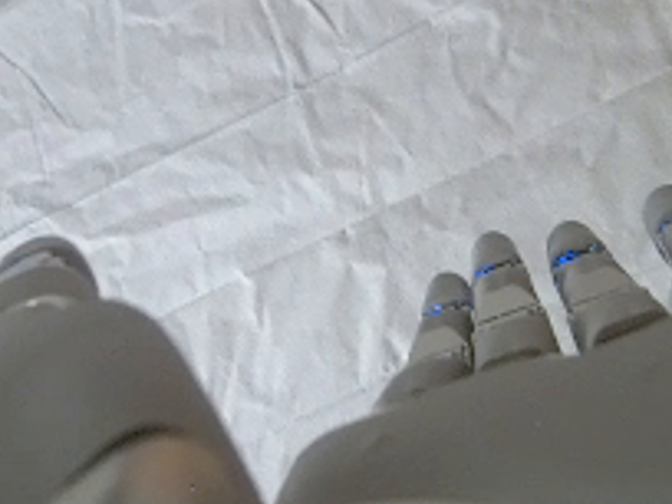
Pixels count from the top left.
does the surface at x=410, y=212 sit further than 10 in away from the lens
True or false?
true
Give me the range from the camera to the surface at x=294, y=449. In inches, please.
24.1
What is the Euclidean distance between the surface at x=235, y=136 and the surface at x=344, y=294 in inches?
6.3
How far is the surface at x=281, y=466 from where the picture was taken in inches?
24.2
